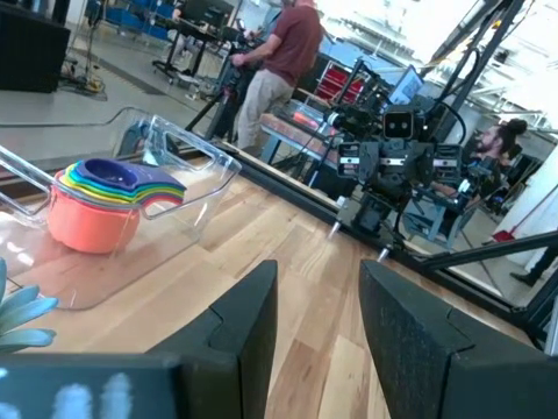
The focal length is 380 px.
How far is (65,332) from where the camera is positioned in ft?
0.923

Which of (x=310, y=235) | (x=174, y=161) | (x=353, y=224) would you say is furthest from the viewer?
(x=353, y=224)

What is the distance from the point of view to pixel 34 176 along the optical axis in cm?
25.4

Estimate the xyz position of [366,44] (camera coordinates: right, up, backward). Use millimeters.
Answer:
(994, 1859, -4231)

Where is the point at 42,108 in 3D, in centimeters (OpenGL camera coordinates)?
(-176.2, 75.0, -283.4)

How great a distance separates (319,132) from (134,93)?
2700mm

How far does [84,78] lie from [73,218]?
3.613 metres

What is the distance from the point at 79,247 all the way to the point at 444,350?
0.364 metres

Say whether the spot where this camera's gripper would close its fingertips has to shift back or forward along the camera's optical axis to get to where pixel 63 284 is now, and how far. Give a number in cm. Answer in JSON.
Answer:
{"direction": "forward", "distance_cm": 21.3}

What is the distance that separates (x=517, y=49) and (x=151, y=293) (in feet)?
16.907

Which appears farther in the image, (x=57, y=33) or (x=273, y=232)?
(x=57, y=33)

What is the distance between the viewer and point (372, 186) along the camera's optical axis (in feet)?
2.428

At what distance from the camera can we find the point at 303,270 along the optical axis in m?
0.535

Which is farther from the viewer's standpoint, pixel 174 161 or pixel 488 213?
pixel 488 213

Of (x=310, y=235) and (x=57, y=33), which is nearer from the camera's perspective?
(x=310, y=235)

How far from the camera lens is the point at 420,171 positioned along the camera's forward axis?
55.9 centimetres

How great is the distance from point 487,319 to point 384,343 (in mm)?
720

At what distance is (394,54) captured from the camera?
4177 millimetres

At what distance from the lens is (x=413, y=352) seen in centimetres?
7.1

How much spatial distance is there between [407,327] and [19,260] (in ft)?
1.159

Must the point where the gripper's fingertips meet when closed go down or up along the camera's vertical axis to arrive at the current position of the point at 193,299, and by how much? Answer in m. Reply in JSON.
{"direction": "down", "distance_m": 0.070}

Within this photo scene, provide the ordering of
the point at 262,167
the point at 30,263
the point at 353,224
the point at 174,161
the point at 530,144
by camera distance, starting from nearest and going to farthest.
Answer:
the point at 30,263, the point at 174,161, the point at 353,224, the point at 262,167, the point at 530,144

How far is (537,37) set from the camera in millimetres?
4112

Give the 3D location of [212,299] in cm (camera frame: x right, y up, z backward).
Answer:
(-6.9, -9.3, -39.1)

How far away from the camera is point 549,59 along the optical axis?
4132 mm

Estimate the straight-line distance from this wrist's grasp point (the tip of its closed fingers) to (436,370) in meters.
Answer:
0.049

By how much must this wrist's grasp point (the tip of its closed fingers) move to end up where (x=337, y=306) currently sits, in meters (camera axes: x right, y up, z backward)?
(0.063, -0.106, -0.376)
